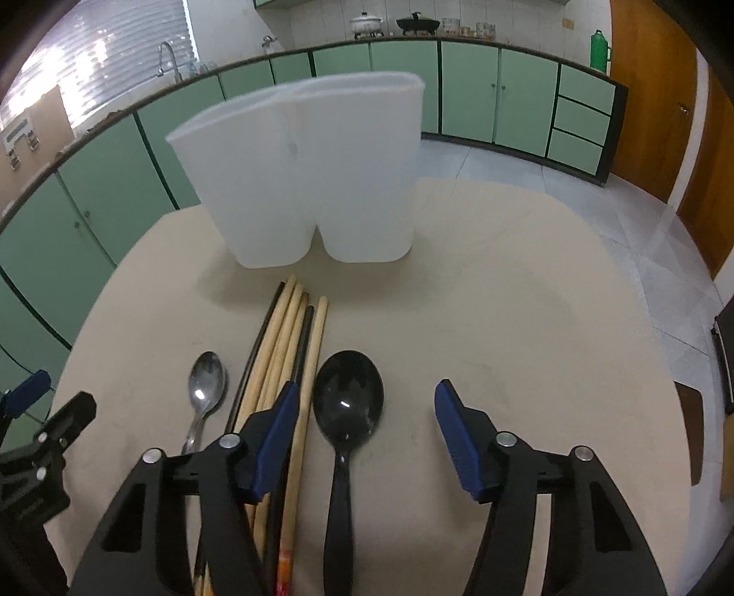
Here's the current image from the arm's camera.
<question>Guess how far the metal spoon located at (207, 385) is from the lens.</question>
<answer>0.14 m</answer>
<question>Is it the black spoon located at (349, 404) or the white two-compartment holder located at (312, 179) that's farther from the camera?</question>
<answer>the white two-compartment holder</answer>
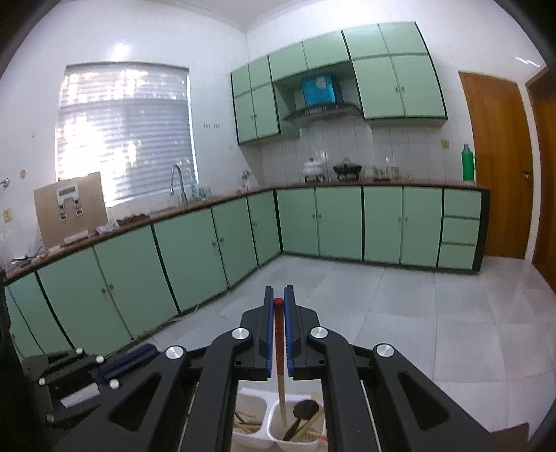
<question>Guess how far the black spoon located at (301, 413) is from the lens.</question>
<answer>0.23 m</answer>
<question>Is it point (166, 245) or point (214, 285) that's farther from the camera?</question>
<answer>point (214, 285)</answer>
